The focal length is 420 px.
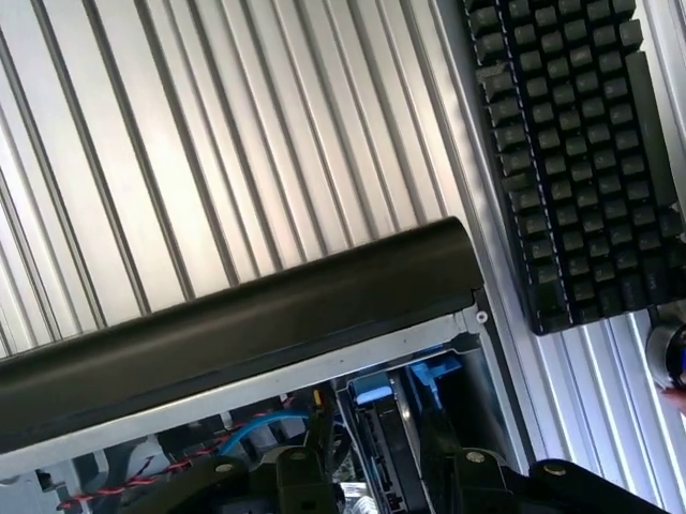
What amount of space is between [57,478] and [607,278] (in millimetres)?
394

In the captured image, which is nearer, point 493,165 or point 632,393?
point 493,165

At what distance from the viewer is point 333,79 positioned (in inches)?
13.37

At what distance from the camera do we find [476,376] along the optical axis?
0.225m

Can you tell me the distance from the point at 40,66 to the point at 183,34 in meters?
0.121

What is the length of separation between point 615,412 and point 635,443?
32 millimetres

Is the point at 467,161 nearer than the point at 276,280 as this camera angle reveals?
No

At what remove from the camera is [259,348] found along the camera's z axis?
0.581 ft

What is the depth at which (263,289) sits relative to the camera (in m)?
0.181

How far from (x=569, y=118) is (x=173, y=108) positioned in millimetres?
308

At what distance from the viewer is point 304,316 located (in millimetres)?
176

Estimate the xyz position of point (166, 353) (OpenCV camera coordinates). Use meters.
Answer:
(-0.075, 0.039, 0.179)

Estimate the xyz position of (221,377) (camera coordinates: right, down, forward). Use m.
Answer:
(-0.051, 0.049, 0.178)

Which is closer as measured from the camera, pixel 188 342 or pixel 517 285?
pixel 188 342

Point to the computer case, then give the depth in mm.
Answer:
(237, 322), 178 mm

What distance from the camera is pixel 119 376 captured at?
179 mm

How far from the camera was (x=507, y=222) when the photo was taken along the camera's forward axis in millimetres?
329

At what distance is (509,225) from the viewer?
326mm
